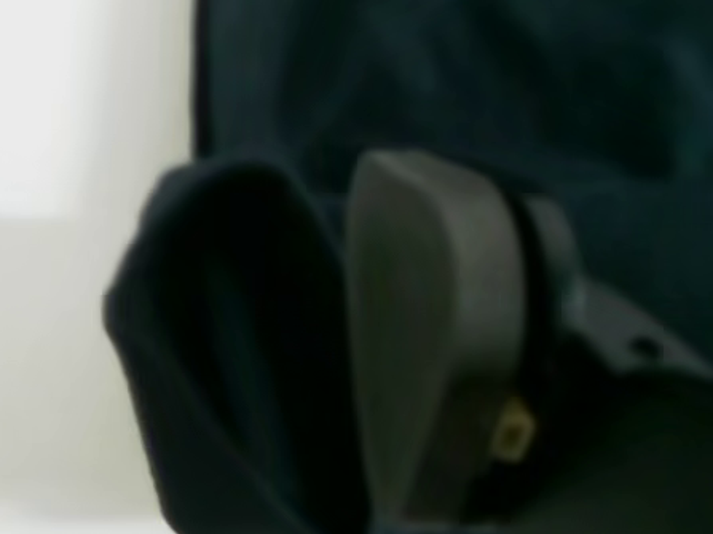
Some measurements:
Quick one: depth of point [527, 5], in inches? About 7.3 inches.
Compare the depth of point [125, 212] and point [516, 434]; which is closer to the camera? Point [516, 434].
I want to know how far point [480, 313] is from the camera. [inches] About 3.3 inches.
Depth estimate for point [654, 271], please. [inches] About 7.2 inches.
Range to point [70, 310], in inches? About 8.1 inches.
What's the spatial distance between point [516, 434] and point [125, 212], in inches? About 5.5 inches.
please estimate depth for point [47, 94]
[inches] About 8.2 inches.
